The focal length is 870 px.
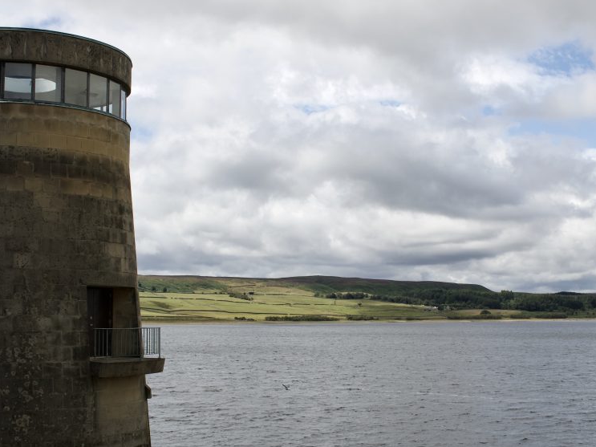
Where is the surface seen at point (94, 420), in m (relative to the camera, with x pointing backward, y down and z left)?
(-17.97, 4.03, 4.17)

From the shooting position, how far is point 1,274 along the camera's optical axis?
57.8 feet

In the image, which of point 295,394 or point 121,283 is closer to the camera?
point 121,283

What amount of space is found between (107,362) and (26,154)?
14.9 ft

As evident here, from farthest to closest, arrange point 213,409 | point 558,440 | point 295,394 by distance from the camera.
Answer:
point 295,394, point 213,409, point 558,440

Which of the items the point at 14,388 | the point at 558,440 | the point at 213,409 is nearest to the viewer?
the point at 14,388

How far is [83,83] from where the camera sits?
19.0 m

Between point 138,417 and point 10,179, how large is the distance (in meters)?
5.71

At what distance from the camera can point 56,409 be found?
17570 millimetres

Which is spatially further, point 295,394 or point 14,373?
point 295,394

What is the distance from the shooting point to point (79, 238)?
60.0 ft

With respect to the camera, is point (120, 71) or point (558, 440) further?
point (558, 440)

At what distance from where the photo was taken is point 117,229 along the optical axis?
62.9 ft

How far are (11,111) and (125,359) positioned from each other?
5634mm

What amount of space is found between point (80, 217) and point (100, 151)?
158 centimetres

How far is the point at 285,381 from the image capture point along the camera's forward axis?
76888 mm

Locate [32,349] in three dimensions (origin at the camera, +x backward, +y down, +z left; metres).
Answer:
(-17.58, 2.52, 5.29)

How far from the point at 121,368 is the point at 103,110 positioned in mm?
5633

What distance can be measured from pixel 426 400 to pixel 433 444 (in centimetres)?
1867

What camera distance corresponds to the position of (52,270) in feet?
58.8

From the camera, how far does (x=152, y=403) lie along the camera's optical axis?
192 feet

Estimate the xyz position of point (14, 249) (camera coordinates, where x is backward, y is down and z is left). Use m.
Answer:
(-17.72, 0.54, 5.66)

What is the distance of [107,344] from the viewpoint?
1914cm
